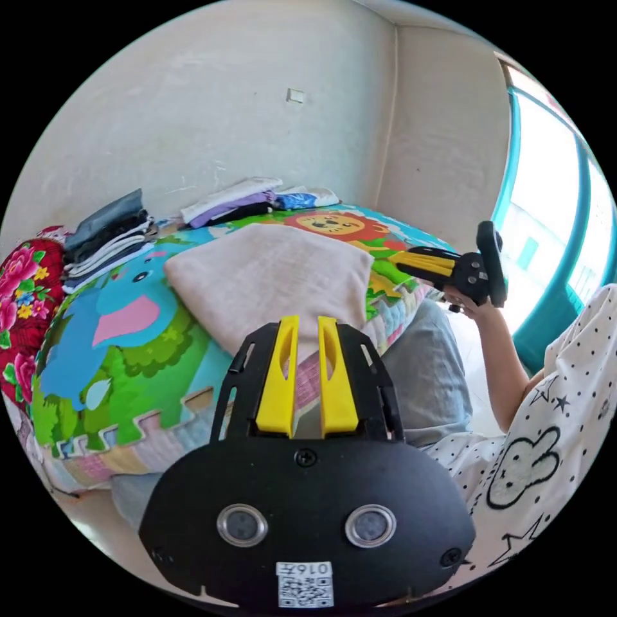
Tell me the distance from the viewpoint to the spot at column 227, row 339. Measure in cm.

22.4 cm

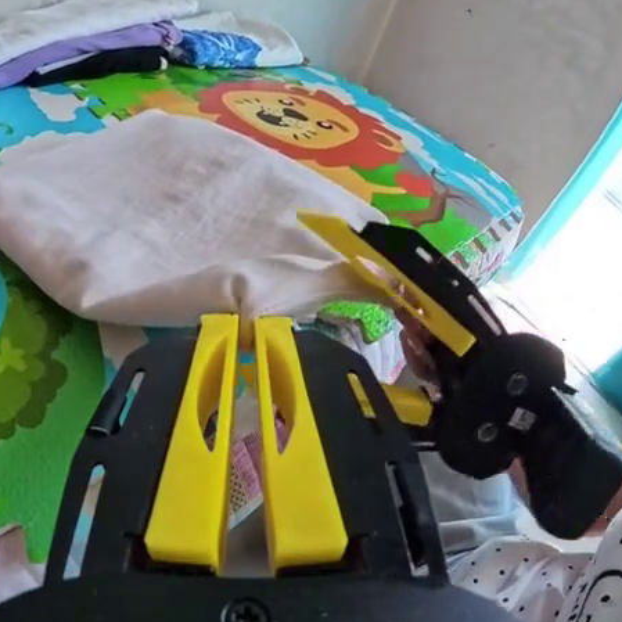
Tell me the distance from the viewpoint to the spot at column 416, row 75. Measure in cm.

170.9 cm

